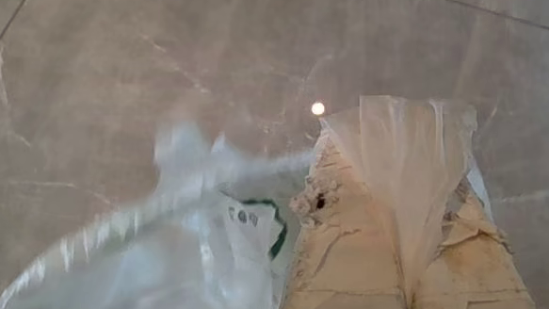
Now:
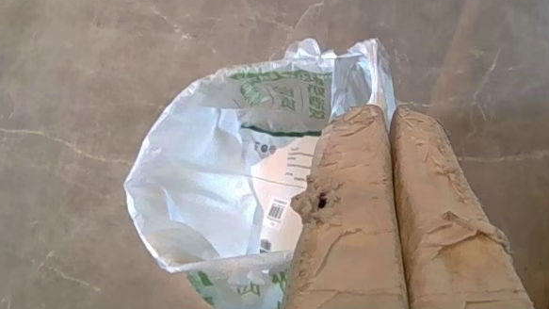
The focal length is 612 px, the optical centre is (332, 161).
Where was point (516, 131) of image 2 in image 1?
[518, 173]
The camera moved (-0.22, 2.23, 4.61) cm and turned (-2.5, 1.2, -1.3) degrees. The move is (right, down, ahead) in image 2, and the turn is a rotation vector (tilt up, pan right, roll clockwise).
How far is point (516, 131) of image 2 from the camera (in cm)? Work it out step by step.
Match in image 1: (518, 173)
Lens distortion: small
With the camera's turn undone = (518, 173) rotated by (2.5, -1.2, 1.3) degrees = (504, 150)
Disparity in y = 150 − 131 = 19 px
Pixels from centre = 150 − 161 = -11 px
Depth = (focal length × move down − pixels from centre × move ahead) / disparity = (612 × 2.23 − (-11) × 4.61) / 19 = (1364.76 − (-50.71)) / 19 = 1415.47 / 19 = 74.5 cm
